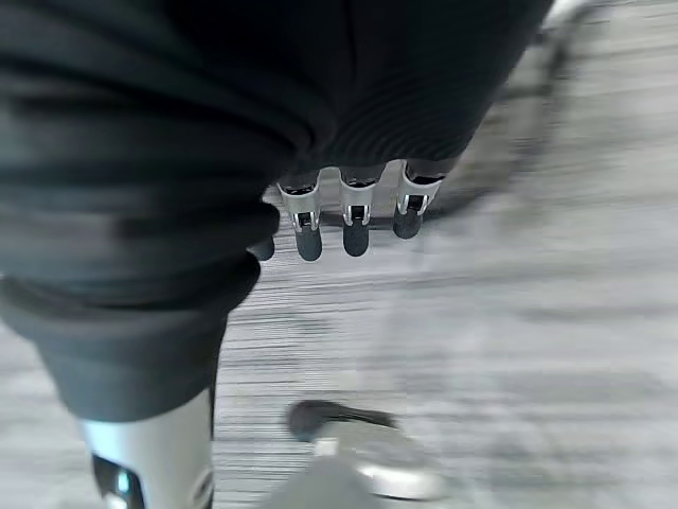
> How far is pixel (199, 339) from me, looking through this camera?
6.0 cm
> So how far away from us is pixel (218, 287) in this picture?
6.0 cm
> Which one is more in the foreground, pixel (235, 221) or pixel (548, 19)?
pixel (235, 221)
